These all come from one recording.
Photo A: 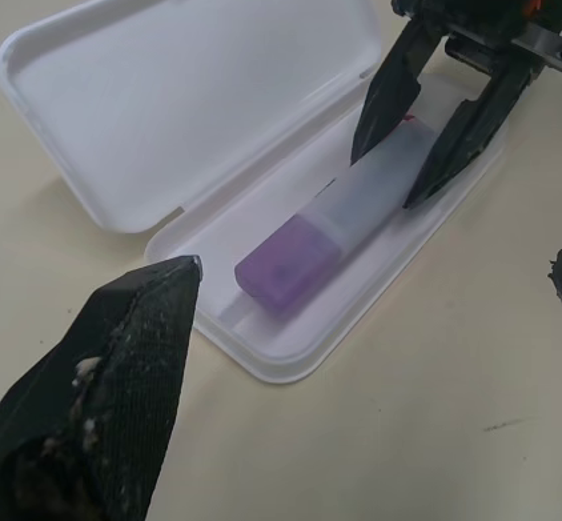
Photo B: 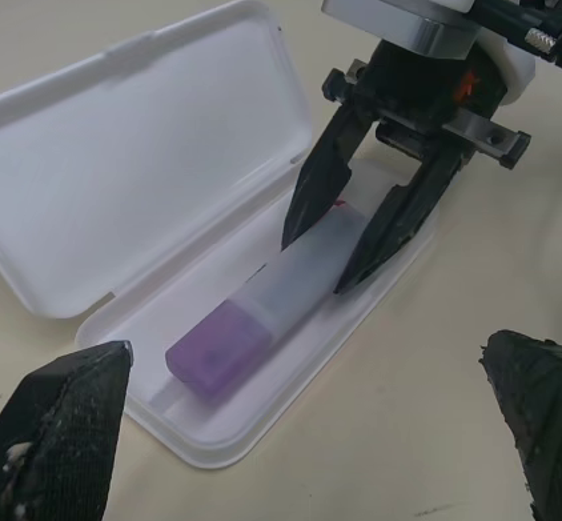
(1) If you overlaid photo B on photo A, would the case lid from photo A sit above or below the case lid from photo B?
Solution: above
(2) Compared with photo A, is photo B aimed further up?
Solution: yes
